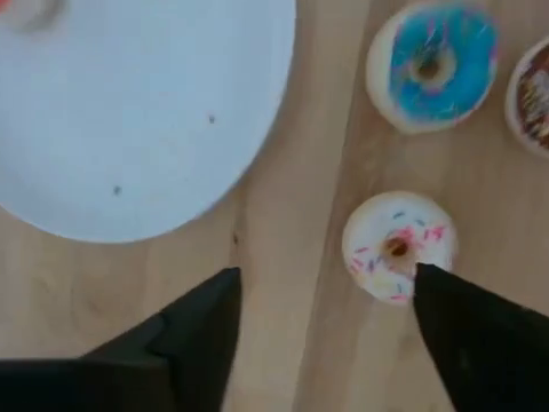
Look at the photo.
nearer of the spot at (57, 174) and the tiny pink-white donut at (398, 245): the tiny pink-white donut at (398, 245)
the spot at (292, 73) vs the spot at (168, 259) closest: the spot at (292, 73)
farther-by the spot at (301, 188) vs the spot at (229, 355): 8.8 cm
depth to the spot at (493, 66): 13.6 cm
